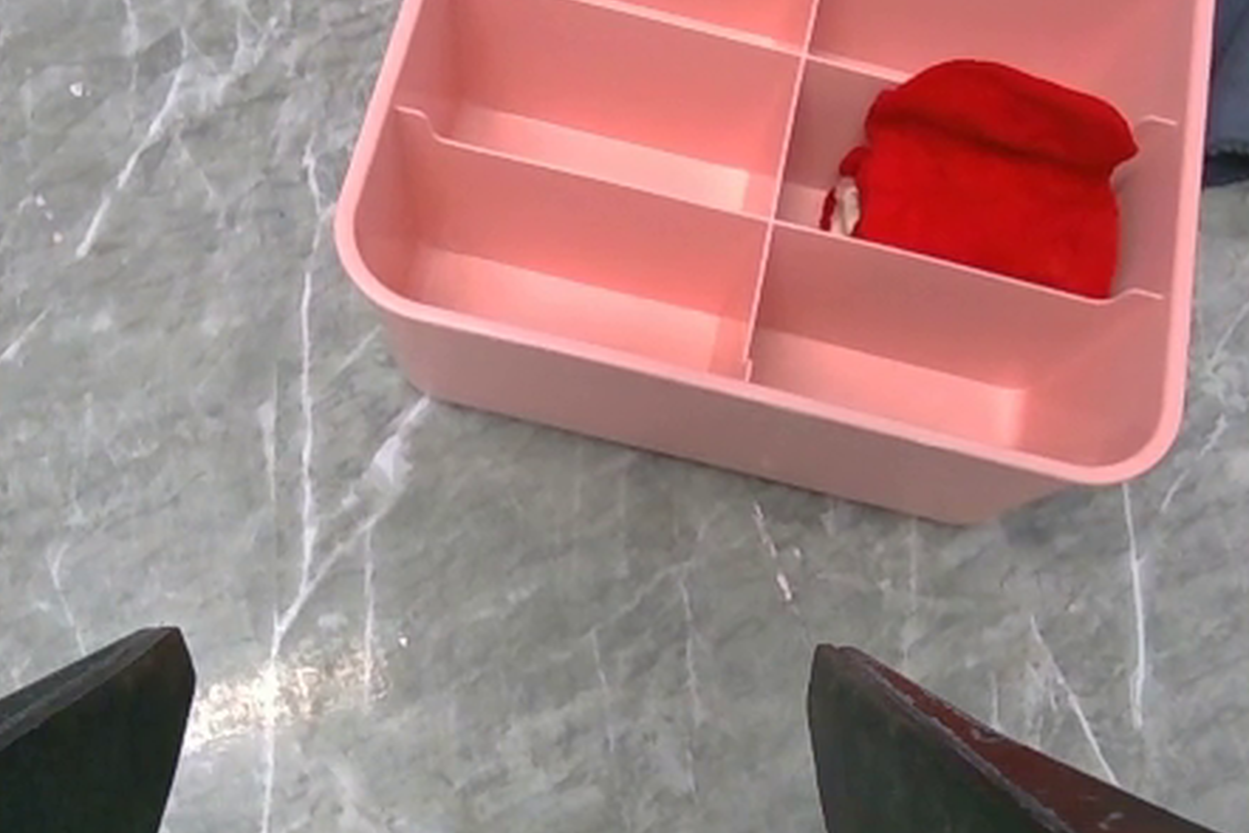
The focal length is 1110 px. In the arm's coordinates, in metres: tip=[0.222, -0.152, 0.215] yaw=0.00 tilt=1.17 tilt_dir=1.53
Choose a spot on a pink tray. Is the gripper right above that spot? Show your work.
Pink tray: pixel (642, 52)
Where the gripper would land: (460, 774)
Error right in the picture ≈ 0.050 m
Error up in the picture ≈ 0.222 m
Picture right, in the arm's axes = (cos(yaw), sin(yaw)) = (cos(0.00), sin(0.00)) = (1.000, 0.000)
Picture up, in the arm's axes = (-sin(yaw), cos(yaw)) = (0.000, 1.000)
Move = error right × picture right + error up × picture up = 0.050 × (1.000, 0.000) + 0.222 × (0.000, 1.000) = (0.050, 0.222) m
Goal = tip + move = (0.222, -0.152) + (0.050, 0.222) = (0.272, 0.070) m
Length of the move = √(0.050² + 0.222²) = 0.228 m
Lined up (within 0.02 m)? 0.228 ≥ 0.02, so no
